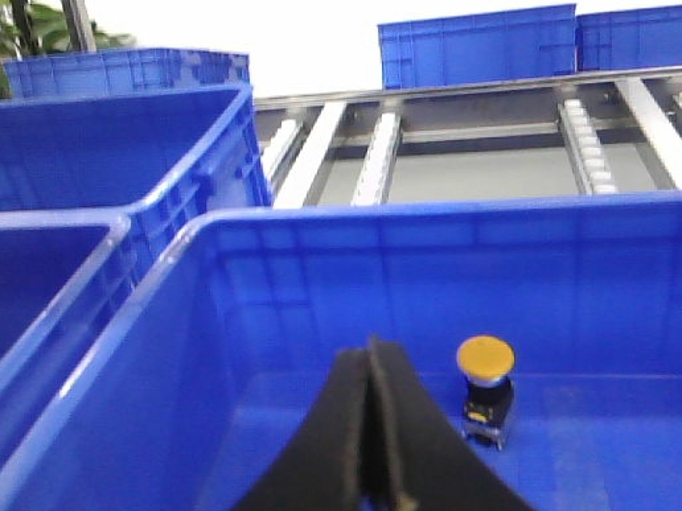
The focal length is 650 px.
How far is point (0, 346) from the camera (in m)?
0.598
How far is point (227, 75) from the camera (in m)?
1.922
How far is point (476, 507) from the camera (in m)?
0.067
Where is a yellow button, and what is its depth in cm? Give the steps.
Pixel: (485, 357)
Opposite edges: (457, 358), (513, 358)
Span in the image = 513 - 457 = 56 px
True span ≈ 3.7 cm
Depth = focal length × true span / span in the image = 650 × 3.7 / 56 = 42.9 cm
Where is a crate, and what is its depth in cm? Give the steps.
Pixel: (514, 44)
Opposite edges: (382, 56), (574, 38)
Span in the image = √((574 - 382)² + (56 - 38)²) = 193 px
True span ≈ 41.8 cm
Depth = focal length × true span / span in the image = 650 × 41.8 / 193 = 140.8 cm
